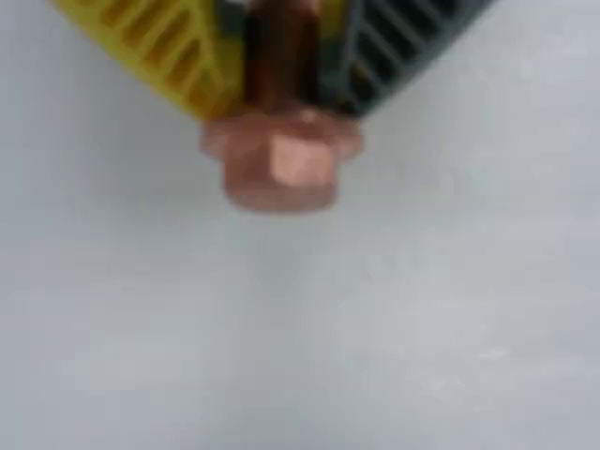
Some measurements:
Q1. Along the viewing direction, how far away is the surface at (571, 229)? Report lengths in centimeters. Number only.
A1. 16.5

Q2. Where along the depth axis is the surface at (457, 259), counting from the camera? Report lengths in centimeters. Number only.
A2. 16.7

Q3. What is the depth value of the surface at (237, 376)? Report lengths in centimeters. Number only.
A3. 16.2

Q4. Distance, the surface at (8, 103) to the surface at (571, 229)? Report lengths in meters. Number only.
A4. 0.258

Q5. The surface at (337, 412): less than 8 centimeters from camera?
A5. Nope

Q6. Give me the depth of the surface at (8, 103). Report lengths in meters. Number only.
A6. 0.207

